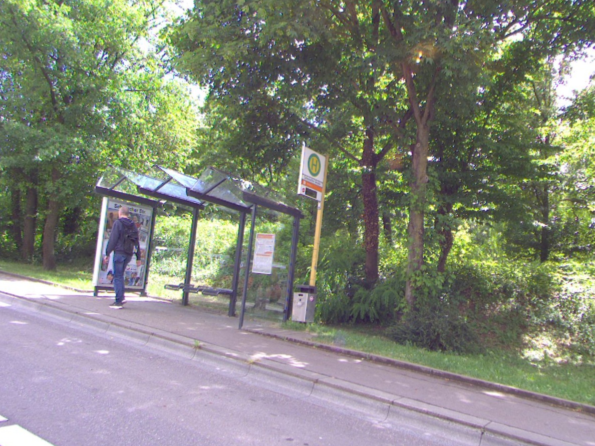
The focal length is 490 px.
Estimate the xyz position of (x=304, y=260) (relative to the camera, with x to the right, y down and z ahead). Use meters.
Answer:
(0.24, 1.12, 15.22)

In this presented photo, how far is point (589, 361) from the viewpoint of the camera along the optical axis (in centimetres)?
929

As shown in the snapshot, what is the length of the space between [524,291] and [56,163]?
48.2 feet

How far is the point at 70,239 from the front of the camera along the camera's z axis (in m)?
24.8

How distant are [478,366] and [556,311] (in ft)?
17.4

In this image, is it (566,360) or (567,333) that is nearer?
(566,360)

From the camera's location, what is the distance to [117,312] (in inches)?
371

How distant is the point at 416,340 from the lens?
9.25 meters

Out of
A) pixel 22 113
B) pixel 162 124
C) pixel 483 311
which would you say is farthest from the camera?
pixel 162 124

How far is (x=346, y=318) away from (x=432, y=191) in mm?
4095

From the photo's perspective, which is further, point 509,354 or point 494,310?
point 494,310

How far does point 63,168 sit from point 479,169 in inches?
529

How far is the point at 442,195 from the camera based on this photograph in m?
10.7

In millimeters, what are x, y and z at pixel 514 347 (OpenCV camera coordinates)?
(4775, 2626, 10275)

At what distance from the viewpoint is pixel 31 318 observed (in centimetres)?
859

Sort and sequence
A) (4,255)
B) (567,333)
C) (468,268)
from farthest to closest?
(4,255)
(468,268)
(567,333)

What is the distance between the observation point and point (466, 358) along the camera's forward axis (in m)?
9.06

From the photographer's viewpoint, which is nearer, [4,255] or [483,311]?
[483,311]

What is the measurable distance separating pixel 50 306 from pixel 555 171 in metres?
10.8

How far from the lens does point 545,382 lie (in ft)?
22.0

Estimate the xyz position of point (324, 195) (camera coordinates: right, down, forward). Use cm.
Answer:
(59, -52, 1023)

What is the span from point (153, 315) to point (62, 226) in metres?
14.3

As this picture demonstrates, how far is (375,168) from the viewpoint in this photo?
44.9ft
